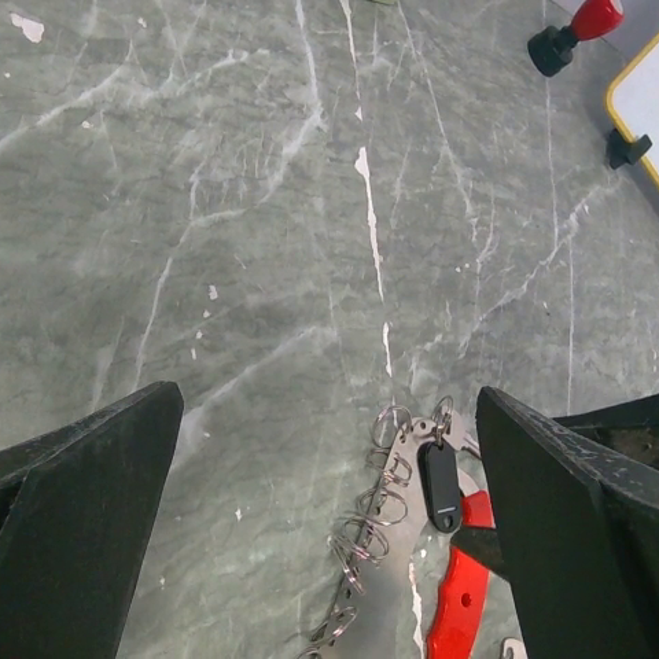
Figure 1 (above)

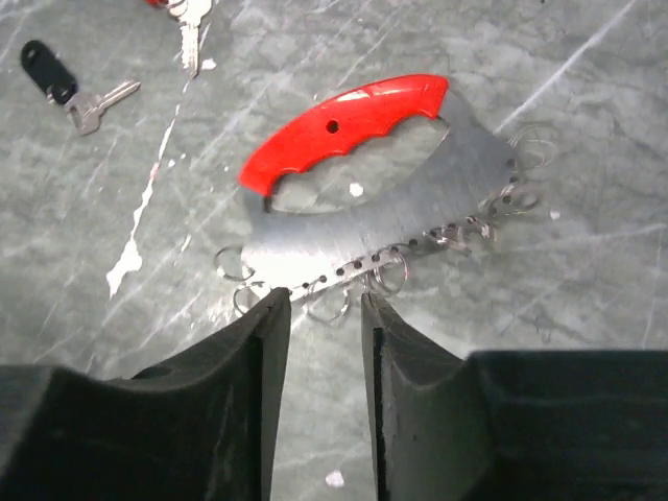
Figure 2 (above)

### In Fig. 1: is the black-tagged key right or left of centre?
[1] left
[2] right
2

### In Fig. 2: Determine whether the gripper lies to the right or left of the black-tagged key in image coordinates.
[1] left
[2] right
2

